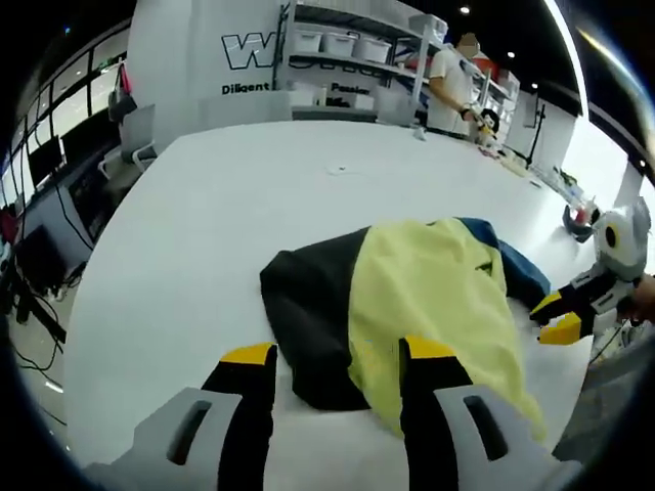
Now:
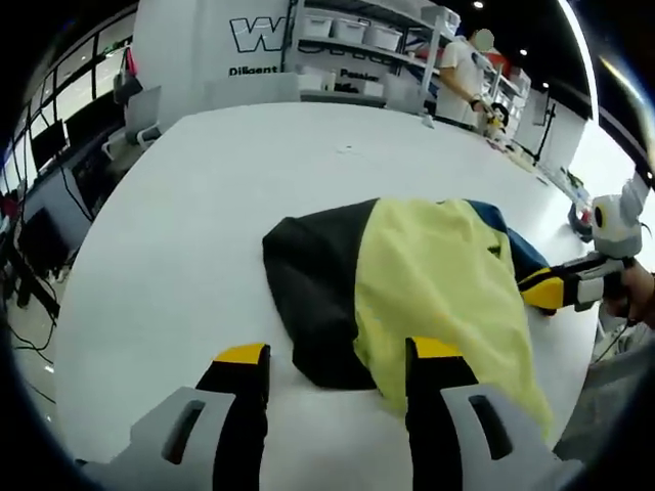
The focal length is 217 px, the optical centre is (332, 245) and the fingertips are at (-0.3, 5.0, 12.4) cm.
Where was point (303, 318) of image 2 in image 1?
[301, 348]
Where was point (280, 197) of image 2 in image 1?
[276, 227]
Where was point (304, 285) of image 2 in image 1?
[300, 317]
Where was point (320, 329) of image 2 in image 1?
[317, 358]
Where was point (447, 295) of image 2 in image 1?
[437, 320]
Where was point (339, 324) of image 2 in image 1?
[334, 354]
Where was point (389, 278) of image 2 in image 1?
[381, 306]
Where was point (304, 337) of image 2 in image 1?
[302, 365]
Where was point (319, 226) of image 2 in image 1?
[314, 258]
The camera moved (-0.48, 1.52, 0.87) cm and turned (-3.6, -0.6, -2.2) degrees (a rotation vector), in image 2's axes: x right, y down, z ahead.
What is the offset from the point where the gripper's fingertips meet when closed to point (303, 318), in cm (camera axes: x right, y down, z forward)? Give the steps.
Same point in image 1: (301, 348)
Lens distortion: too large to triangulate
Estimated depth ~ 13.9 cm
Right of the camera ~ -1.9 cm
Down from the camera ~ 4.9 cm
From the fingertips = (right, down, depth) - fingertips = (-1.9, 4.9, 13.9) - (-0.3, 5.0, 12.4) = (-1.6, -0.1, 1.5) cm
Would the fingertips close on that exact spot? maybe
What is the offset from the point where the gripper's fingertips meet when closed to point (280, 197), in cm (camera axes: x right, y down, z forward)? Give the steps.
Same point in image 1: (276, 227)
Lens distortion: small
Without the rotation = (276, 227) rotated by (3.6, 0.6, 2.2) degrees = (279, 211)
Parallax in y = 211 - 197 = 14 px
Pixels from centre = 211 - 245 = -34 px
Depth = (focal length * move down - pixels from centre * move ahead) / parallax = (217 * 1.52 - (-34) * 0.87) / 14 = (329.84 - (-29.58)) / 14 = 359.42 / 14 = 25.7 cm
Right of the camera ~ -6.3 cm
Down from the camera ~ -5.8 cm
From the fingertips = (right, down, depth) - fingertips = (-6.3, -5.8, 25.7) - (-0.3, 5.0, 12.4) = (-6.0, -10.8, 13.3) cm
Would the fingertips close on that exact spot? no
